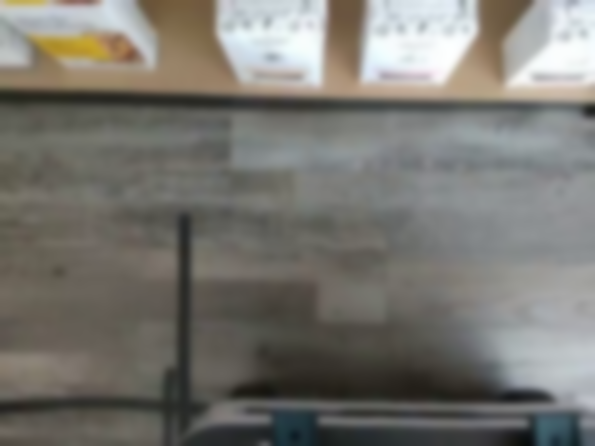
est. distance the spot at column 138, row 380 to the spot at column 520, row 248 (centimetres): 61.9
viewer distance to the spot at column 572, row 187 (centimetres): 86.0
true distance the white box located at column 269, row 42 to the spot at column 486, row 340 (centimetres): 53.1
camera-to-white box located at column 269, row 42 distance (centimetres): 66.2
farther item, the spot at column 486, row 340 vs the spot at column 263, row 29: spot at column 486, row 340
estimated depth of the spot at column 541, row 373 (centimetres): 84.2
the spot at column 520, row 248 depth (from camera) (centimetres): 85.7
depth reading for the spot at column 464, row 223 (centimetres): 86.2
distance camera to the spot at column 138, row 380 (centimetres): 86.7
